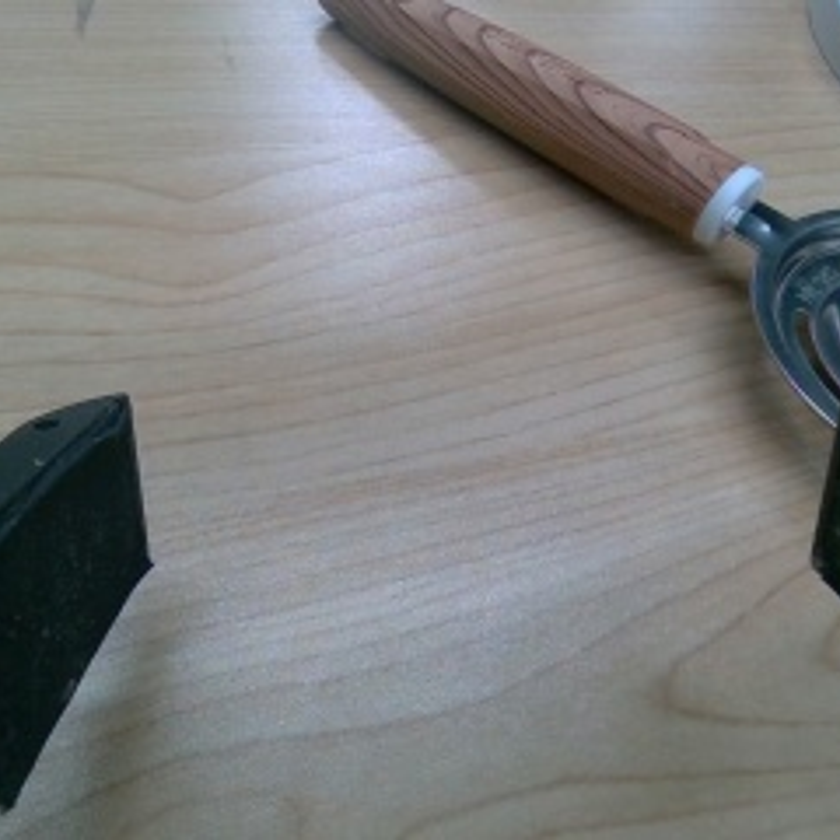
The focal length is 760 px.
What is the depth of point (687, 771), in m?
0.104
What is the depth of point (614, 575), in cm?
12.0
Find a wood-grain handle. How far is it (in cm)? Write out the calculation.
Position in the image: (600, 131)
Endpoints: (516, 135), (562, 61)
Size in pixels = √((562 - 516)² + (135 - 61)²) = 87 px
Physical size ≈ 1.8 cm
Depth = focal length · physical size / size in pixels = 760 · 1.8 / 87 = 15.7 cm
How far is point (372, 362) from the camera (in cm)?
13.9
